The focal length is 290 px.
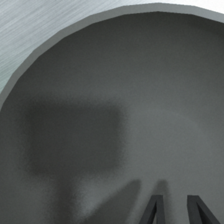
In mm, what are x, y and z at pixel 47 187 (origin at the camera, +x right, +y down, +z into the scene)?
(-32, 38, 149)

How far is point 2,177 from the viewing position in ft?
0.436

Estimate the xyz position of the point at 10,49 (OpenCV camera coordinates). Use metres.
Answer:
(-0.052, -0.032, 0.156)

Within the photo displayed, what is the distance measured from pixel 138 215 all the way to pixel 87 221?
27mm

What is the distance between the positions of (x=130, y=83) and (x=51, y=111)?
0.129ft

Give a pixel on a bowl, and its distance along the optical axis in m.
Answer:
[160, 125], 0.144 m

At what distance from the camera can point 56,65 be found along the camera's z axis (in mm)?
124

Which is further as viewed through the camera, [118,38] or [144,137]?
[144,137]

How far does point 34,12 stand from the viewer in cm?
15.0

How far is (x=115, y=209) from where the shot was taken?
6.12 inches

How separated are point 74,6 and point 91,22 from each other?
4.5cm

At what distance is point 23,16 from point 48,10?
13 millimetres

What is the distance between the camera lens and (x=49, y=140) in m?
0.145

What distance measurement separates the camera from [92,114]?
14.8cm

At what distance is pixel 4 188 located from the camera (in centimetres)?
13.4

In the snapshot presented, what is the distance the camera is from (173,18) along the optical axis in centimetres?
10.5
